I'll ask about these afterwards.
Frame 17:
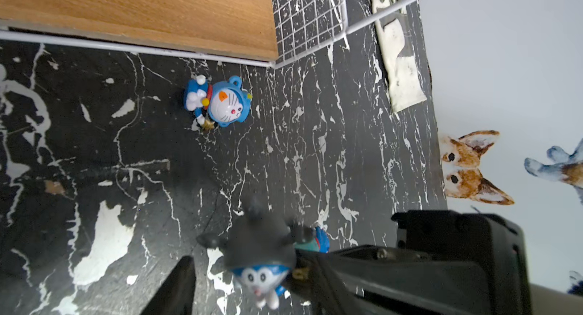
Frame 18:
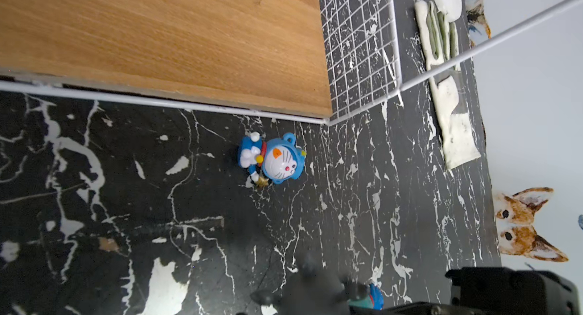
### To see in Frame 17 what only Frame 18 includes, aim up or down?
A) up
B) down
A

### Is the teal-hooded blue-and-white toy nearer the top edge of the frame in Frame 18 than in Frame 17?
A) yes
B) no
B

